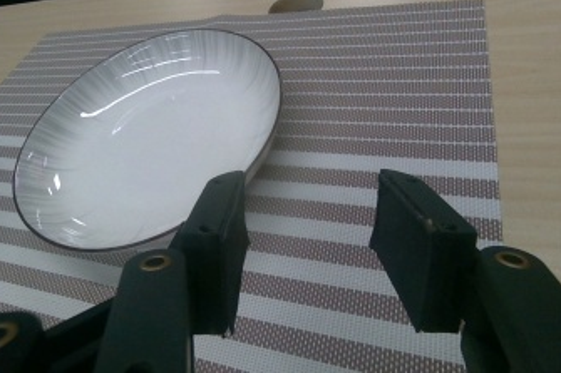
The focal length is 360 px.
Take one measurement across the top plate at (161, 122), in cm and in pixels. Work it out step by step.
Physical size ~ 17.8 cm
Opposite edges: (28, 225), (265, 52)
Size in the image = sqrt((265 - 28)**2 + (225 - 52)**2) = 293 px
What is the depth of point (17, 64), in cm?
39.3
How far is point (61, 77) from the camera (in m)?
0.352
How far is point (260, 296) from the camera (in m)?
0.184
